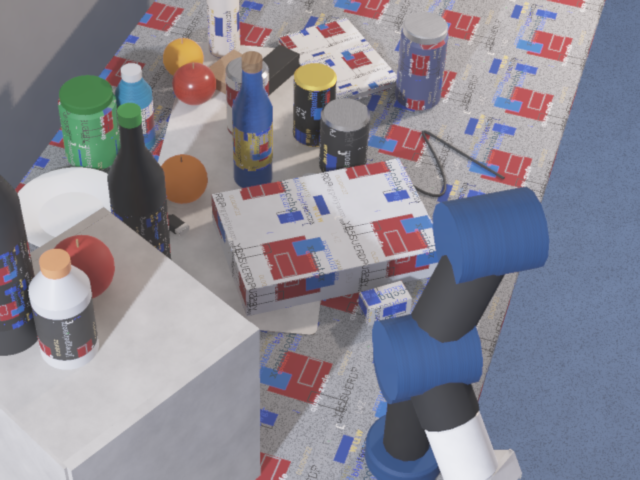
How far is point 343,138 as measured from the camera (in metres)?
1.895

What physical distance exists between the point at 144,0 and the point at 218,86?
26.06 inches

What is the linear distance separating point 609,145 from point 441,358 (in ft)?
7.234

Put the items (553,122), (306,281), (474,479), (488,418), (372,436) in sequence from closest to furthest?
(474,479)
(372,436)
(306,281)
(553,122)
(488,418)

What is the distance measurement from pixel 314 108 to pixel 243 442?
63.2 cm

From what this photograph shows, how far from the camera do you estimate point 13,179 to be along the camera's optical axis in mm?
2302

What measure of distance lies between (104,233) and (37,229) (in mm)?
417

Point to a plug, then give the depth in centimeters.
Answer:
(177, 225), 186.8 centimeters

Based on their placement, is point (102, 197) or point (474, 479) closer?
point (474, 479)

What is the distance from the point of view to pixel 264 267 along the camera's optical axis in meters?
1.759

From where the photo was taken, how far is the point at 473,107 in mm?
2097

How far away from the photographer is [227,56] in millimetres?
2130

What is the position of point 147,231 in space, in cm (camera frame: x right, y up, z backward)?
(-23.1, 1.1, -171.1)

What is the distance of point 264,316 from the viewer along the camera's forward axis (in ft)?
5.807

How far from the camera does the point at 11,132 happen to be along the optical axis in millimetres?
2247

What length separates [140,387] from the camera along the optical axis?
1328 mm

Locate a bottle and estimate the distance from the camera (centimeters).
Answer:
[63,312], 127.6 centimeters

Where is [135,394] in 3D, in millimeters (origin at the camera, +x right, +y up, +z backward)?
(-191, -160, -1322)

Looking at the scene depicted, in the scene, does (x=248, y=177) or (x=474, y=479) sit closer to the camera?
(x=474, y=479)
